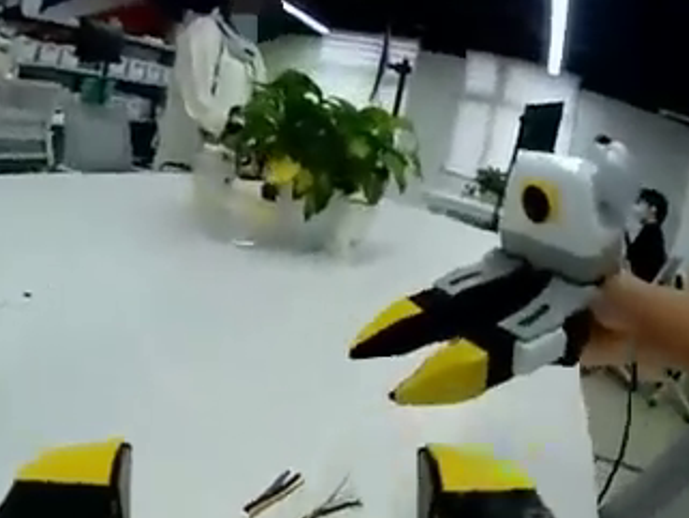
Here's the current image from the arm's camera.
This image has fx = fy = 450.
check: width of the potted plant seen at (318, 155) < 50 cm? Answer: Yes
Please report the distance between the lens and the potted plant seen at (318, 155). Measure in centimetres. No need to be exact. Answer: The depth is 79 cm.
